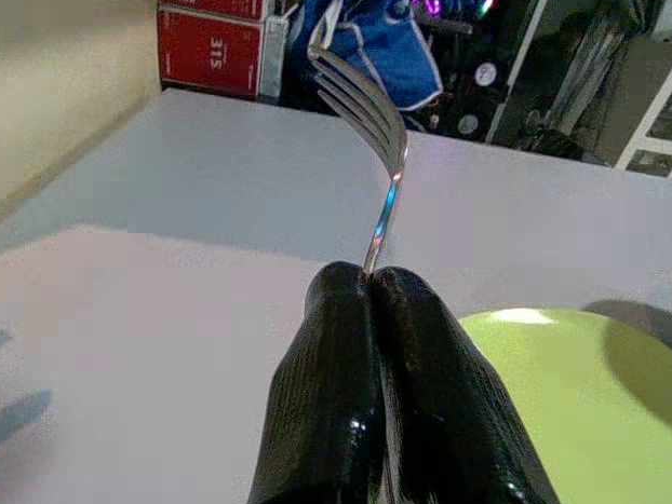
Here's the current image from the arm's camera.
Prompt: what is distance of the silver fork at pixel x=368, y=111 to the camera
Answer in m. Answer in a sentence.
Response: The camera sees the silver fork at pixel x=368, y=111 at a depth of 0.123 m.

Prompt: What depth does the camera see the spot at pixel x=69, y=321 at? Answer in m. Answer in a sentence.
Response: The distance between the lens and the spot at pixel x=69, y=321 is 0.242 m.

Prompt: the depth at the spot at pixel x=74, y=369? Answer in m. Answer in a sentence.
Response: As far as I can tell, the spot at pixel x=74, y=369 is 0.217 m from the camera.

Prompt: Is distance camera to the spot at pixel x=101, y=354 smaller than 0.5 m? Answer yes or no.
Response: Yes.

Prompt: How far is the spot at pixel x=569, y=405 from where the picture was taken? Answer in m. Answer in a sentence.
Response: The spot at pixel x=569, y=405 has a depth from the camera of 0.247 m.

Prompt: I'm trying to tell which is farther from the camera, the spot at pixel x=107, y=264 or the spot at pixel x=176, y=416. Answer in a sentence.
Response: When the spot at pixel x=107, y=264 and the spot at pixel x=176, y=416 are compared by camera distance, the farther is the spot at pixel x=107, y=264.

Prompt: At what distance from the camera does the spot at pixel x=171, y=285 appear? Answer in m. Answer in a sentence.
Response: The camera is separated from the spot at pixel x=171, y=285 by 0.280 m.

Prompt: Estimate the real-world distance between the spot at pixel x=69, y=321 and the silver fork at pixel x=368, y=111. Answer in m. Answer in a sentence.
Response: The actual distance between the spot at pixel x=69, y=321 and the silver fork at pixel x=368, y=111 is close to 0.212 m.

